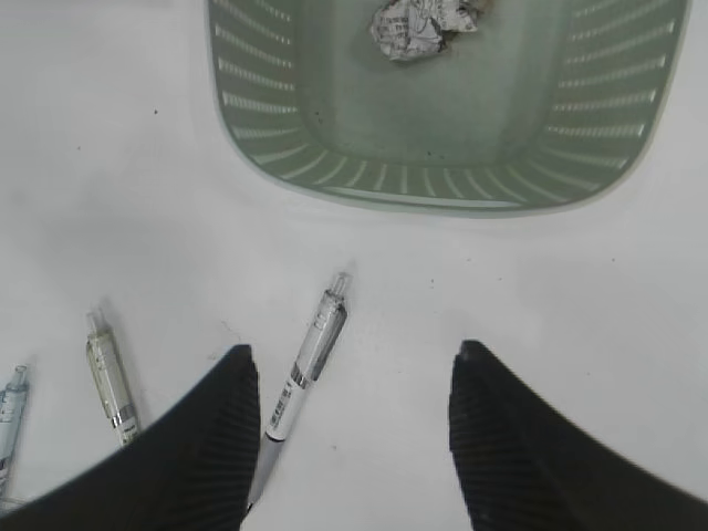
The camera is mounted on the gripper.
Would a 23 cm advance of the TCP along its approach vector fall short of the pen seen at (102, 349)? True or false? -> false
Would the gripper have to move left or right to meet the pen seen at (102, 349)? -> left
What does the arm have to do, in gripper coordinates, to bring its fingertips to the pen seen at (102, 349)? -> left: 13.0 cm; down: 9.8 cm; forward: 14.5 cm
